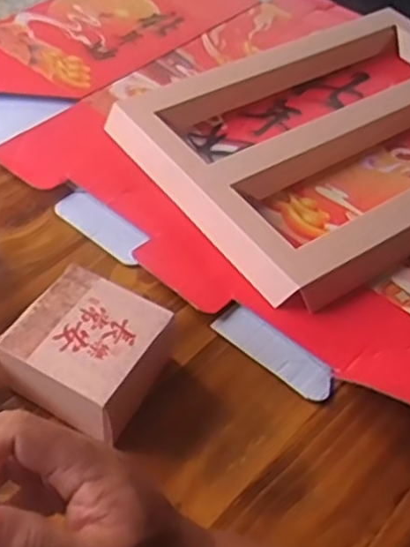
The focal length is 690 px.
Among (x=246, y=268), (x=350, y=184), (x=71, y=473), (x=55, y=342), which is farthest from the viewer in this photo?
(x=350, y=184)

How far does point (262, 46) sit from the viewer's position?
801 millimetres

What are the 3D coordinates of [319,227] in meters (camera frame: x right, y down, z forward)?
(0.101, -0.041, 0.606)

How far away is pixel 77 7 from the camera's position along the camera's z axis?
816 millimetres

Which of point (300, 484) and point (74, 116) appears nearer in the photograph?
point (300, 484)

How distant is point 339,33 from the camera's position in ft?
2.723

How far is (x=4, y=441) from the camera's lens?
1.049ft

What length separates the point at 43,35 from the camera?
76.7cm

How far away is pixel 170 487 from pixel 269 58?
52.6 cm

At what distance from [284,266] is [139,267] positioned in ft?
0.378

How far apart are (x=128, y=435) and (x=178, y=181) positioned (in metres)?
0.237

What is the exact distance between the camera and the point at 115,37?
0.777m

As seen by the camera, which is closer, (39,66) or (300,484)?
(300,484)

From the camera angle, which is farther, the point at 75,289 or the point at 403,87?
the point at 403,87

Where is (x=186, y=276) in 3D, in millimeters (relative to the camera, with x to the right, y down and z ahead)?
(-15, 2, 542)

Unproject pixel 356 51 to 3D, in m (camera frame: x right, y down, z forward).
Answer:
(0.180, -0.264, 0.809)

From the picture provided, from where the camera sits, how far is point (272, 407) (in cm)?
48.7

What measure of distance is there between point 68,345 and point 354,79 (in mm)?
493

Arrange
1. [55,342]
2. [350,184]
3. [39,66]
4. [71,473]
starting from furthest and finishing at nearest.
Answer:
1. [39,66]
2. [350,184]
3. [55,342]
4. [71,473]

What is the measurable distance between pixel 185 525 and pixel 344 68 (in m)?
0.603

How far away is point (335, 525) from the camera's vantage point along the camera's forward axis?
1.441 ft

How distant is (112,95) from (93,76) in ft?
0.132

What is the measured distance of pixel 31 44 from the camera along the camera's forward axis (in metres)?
0.749
